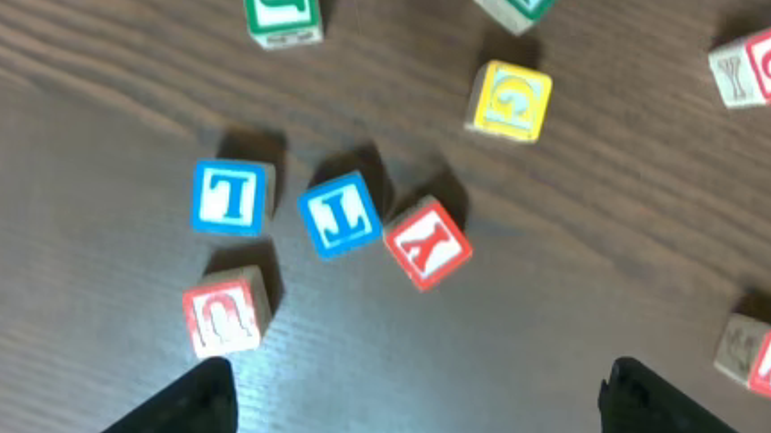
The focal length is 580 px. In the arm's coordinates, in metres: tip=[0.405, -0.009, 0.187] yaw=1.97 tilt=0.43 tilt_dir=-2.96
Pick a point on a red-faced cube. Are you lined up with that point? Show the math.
Red-faced cube: pixel (424, 240)
Going straight down, the gripper lands at: (376, 246)
Error right in the image ≈ 0.022 m
Error up in the image ≈ 0.003 m
Image right, in the arm's axes = (cos(yaw), sin(yaw)) = (cos(1.97), sin(1.97)) = (-0.389, 0.921)
Image up, in the arm's axes = (-sin(yaw), cos(yaw)) = (-0.921, -0.389)
Move = error right × image right + error up × image up = 0.022 × (-0.389, 0.921) + 0.003 × (-0.921, -0.389) = (-0.011, 0.019) m
Target = tip + move = (0.405, -0.009) + (-0.011, 0.019) = (0.394, 0.010) m
Distance to move = √((-0.011)² + 0.019²) = 0.022 m
Lined up (within 0.02 m)? 0.022 ≥ 0.02, so no
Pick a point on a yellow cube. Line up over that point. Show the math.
Yellow cube: pixel (512, 88)
Going straight down, the gripper lands at: (376, 246)
Error right in the image ≈ 0.059 m
Error up in the image ≈ 0.071 m
Image right, in the arm's axes = (cos(yaw), sin(yaw)) = (cos(1.97), sin(1.97)) = (-0.389, 0.921)
Image up, in the arm's axes = (-sin(yaw), cos(yaw)) = (-0.921, -0.389)
Move = error right × image right + error up × image up = 0.059 × (-0.389, 0.921) + 0.071 × (-0.921, -0.389) = (-0.088, 0.027) m
Target = tip + move = (0.405, -0.009) + (-0.088, 0.027) = (0.317, 0.018) m
Distance to move = √((-0.088)² + 0.027²) = 0.092 m
Lined up before the move (within 0.02 m)? 0.092 ≥ 0.02, so no
